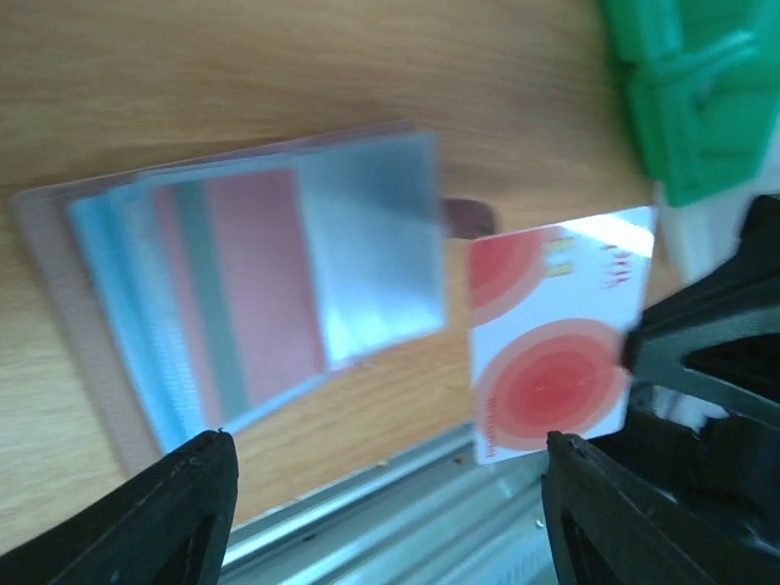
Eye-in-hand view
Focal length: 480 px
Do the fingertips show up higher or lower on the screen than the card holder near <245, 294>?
lower

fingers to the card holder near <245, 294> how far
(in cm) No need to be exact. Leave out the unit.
10

